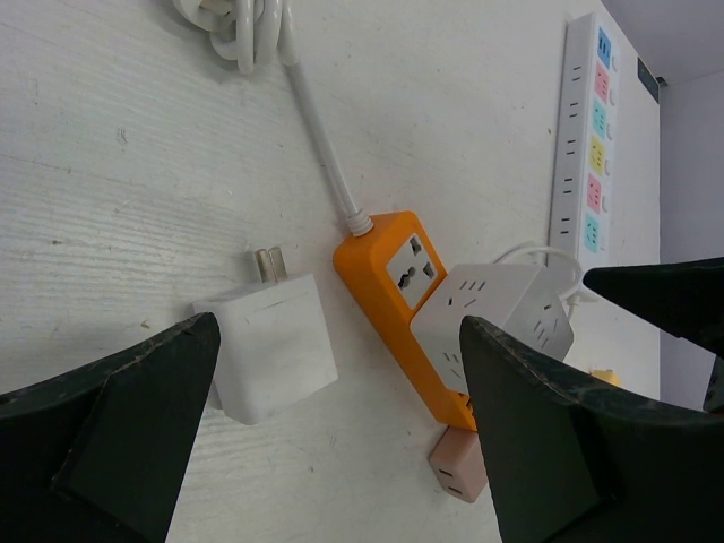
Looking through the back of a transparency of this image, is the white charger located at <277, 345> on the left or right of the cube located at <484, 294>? right
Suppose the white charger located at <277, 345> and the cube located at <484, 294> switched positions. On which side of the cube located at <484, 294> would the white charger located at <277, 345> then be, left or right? right
